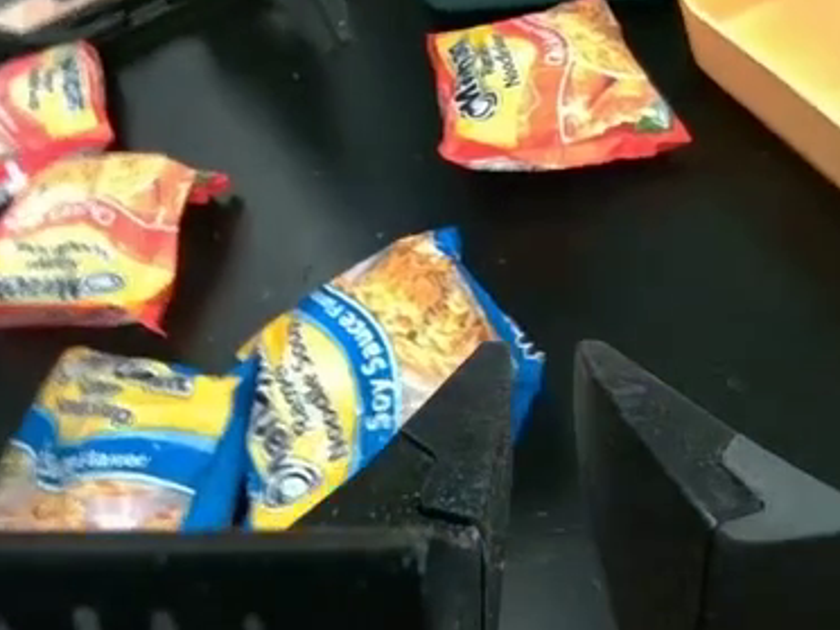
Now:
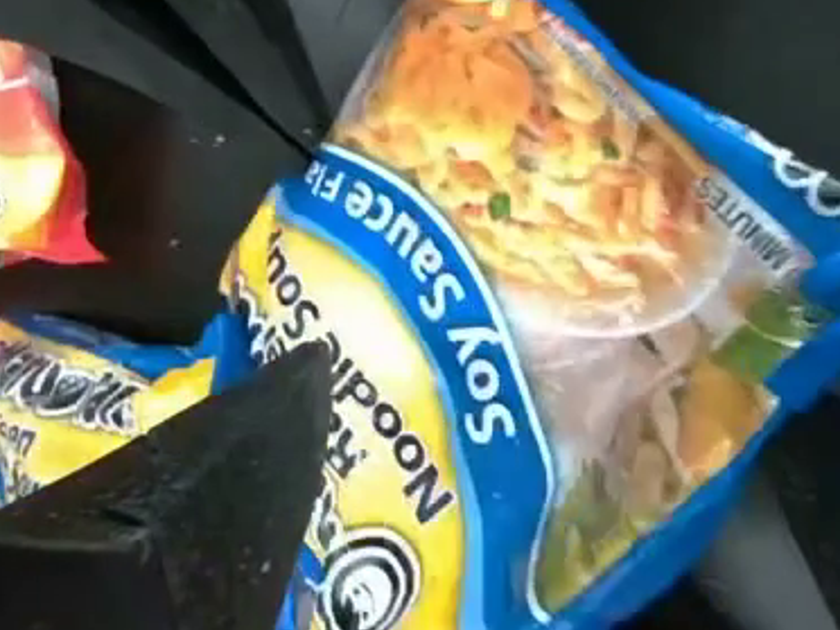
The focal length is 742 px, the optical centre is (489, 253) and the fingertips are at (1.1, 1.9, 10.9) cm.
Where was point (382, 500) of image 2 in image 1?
[313, 449]
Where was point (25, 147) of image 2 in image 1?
[154, 262]
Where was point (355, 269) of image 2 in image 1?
[335, 347]
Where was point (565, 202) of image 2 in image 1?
[438, 340]
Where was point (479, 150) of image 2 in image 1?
[410, 312]
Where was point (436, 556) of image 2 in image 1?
[332, 477]
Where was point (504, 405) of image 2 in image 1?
[387, 414]
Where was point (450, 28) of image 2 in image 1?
[410, 260]
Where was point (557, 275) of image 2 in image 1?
[425, 365]
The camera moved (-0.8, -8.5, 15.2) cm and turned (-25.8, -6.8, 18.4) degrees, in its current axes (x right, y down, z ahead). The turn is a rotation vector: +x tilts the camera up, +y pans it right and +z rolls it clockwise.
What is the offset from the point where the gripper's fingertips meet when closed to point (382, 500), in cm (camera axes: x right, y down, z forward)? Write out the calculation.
In image 1: (313, 449)
Lens distortion: small
Without the rotation = (313, 449) rotated by (25.8, 6.8, -18.4) degrees = (422, 143)
Disparity in y = 143 − 500 = -357 px
Pixels from centre = 143 − 253 = -110 px
Depth = (focal length × move down − pixels from centre × move ahead) / disparity = (742 × (-8.5) − (-110) × 15.2) / (-357) = (-6307 − (-1672)) / (-357) = -4635 / (-357) = 13.0 cm
Right of the camera = (x − centre x) × depth / focal length = (382 − 489) × 13.0 / 742 = -1.9 cm
Down from the camera = (y − centre y) × depth / focal length = (500 − 253) × 13.0 / 742 = 4.3 cm
Offset = (right, down, depth) − fingertips = (-1.9, 4.3, 13.0) − (1.1, 1.9, 10.9) = (-3.0, 2.4, 2.1) cm
Between the fingers? no
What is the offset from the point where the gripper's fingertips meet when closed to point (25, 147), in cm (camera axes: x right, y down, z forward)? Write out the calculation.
In image 1: (154, 262)
Lens distortion: small
Without the rotation = (154, 262) rotated by (25.8, 6.8, -18.4) degrees = (202, 19)
Disparity in x = 202 − 25 = 177 px
Pixels from centre = 202 − 489 = -287 px
Depth = (focal length × move right − pixels from centre × move ahead) / disparity = (742 × (-0.8) − (-287) × 15.2) / 177 = (-593.6 − (-4362.4)) / 177 = 3768.8 / 177 = 21.3 cm
Right of the camera ≈ -13.5 cm
Down from the camera ≈ -3.0 cm
Offset = (right, down, depth) − fingertips = (-13.5, -3.0, 21.3) − (1.1, 1.9, 10.9) = (-14.6, -4.9, 10.4) cm
Between the fingers? no
